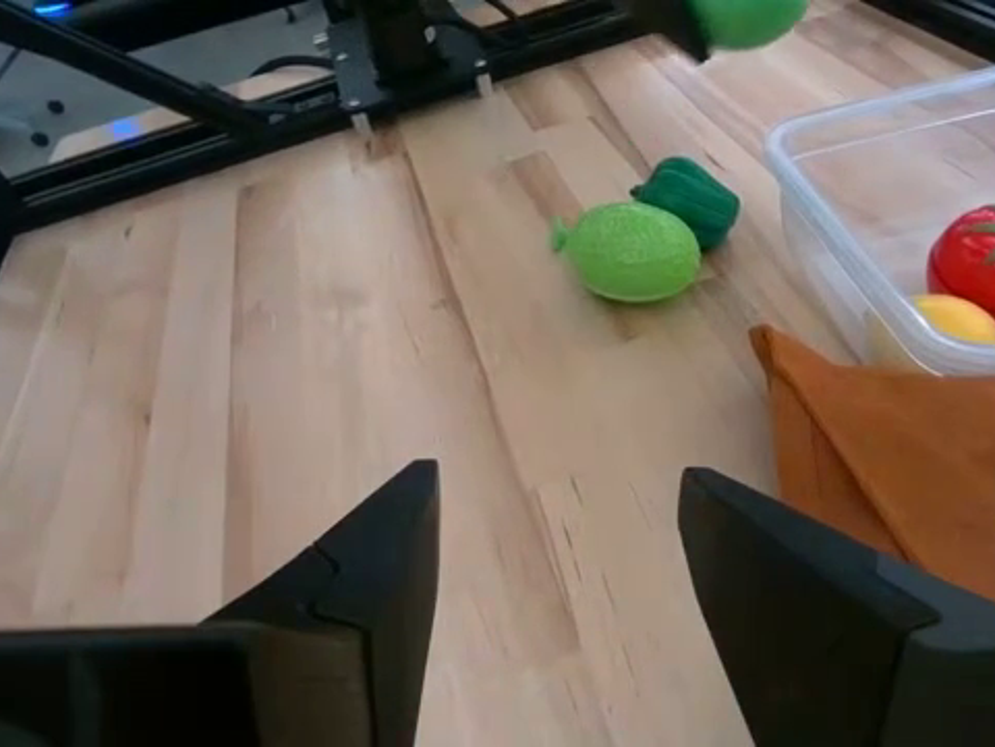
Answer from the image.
(1) If the gripper's fingertips can go 0.1 meters, is the green ball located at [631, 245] close enough to reach in a straight line? Return a boolean.
Solution: False
(2) which direction does the orange cloth located at [985, 476] need to be dragged to reach the green ball, right or left?
Solution: Left
(3) For reaching the green ball, does the orange cloth located at [985, 476] go up or down in the picture?
Solution: Up
(4) Relative to the camera, is the green ball closer or farther than the orange cloth located at [985, 476]?
Solution: Farther
